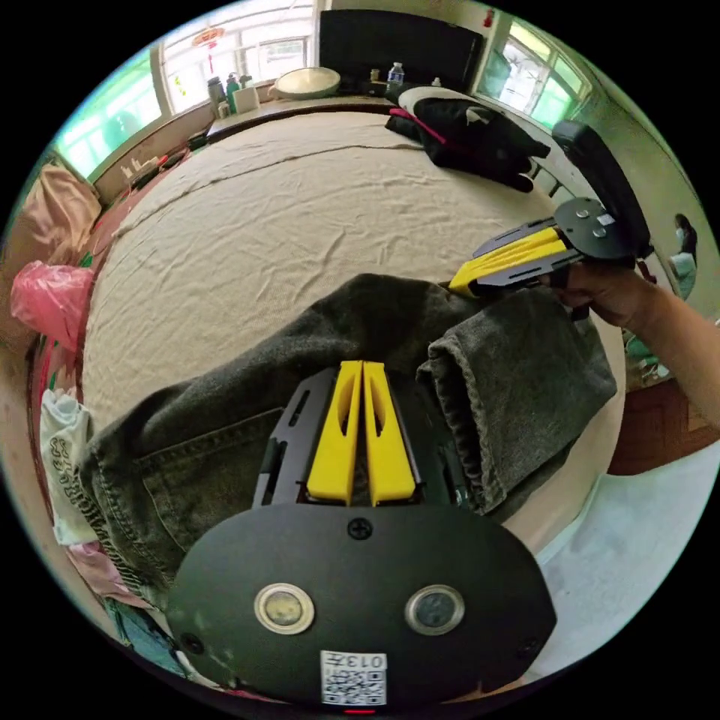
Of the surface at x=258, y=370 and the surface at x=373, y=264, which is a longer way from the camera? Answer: the surface at x=373, y=264
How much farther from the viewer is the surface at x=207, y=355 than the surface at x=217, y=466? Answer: 6.8 cm
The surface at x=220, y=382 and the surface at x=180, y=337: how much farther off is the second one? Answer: 7.3 cm
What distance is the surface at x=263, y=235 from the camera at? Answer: 30.2 cm
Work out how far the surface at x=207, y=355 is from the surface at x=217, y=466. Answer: 15.0 cm
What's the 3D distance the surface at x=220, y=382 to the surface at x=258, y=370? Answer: 4.1 cm
